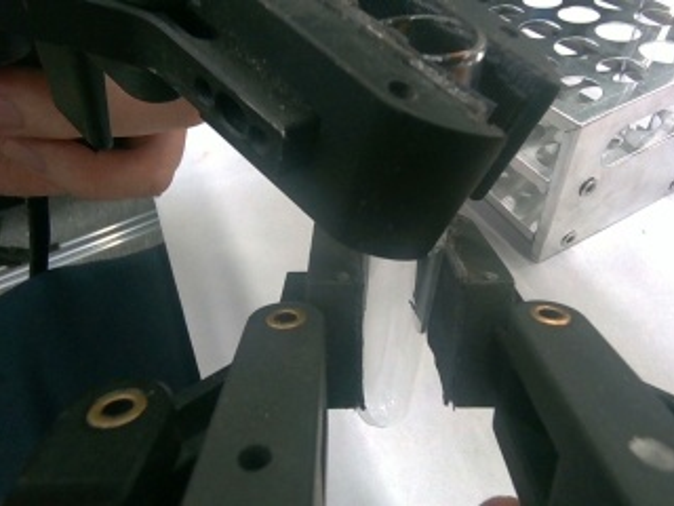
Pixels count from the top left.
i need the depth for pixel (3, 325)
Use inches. Roughly 11.1 inches
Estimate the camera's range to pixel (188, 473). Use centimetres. Roughly 6.1 centimetres
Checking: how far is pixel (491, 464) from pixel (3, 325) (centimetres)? Roughly 28.5 centimetres
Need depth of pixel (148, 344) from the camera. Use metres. Roughly 0.272 metres
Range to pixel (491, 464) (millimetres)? Roughly 156 millimetres
